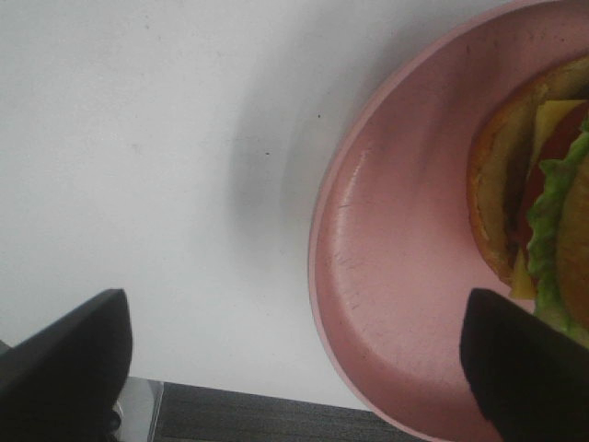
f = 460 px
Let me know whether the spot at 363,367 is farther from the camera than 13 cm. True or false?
True

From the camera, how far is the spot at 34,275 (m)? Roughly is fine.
Around 0.21 m

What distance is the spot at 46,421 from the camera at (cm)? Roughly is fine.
Around 8 cm

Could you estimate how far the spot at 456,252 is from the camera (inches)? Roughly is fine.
Around 9 in

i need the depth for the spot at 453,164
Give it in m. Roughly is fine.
Around 0.21 m

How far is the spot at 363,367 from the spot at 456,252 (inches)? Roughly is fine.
Around 3 in

